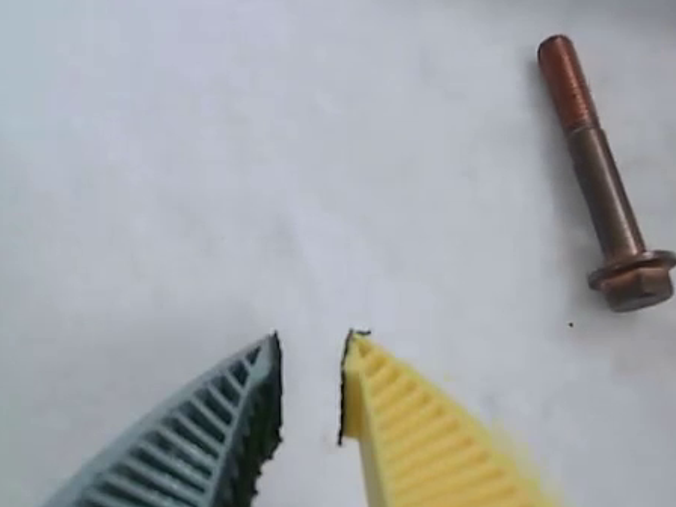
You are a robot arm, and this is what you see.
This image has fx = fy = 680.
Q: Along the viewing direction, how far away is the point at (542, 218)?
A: About 0.193 meters.
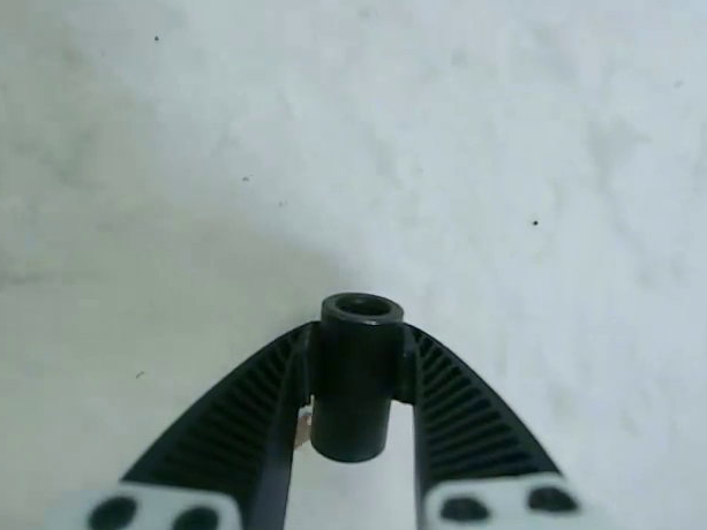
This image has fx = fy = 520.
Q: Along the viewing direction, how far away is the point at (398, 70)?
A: About 0.129 meters.
